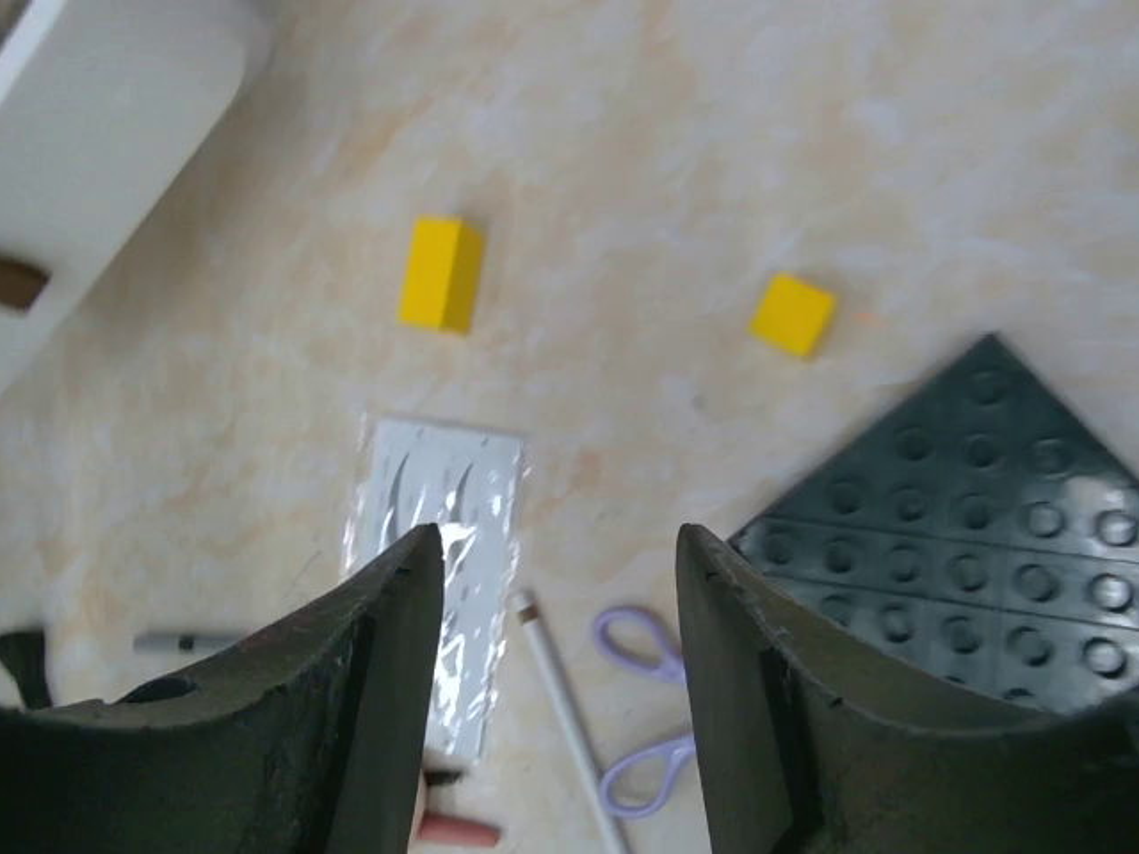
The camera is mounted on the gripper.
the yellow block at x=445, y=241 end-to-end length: 0.05 m
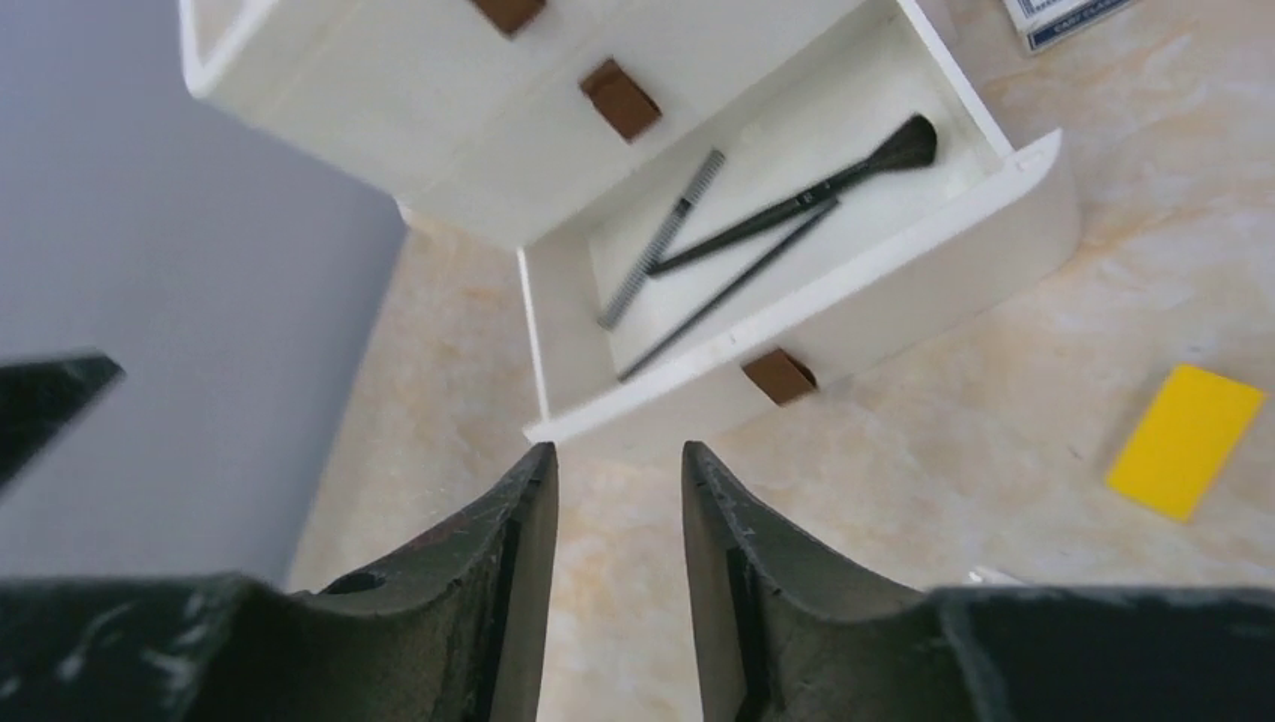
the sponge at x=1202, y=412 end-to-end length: 0.05 m
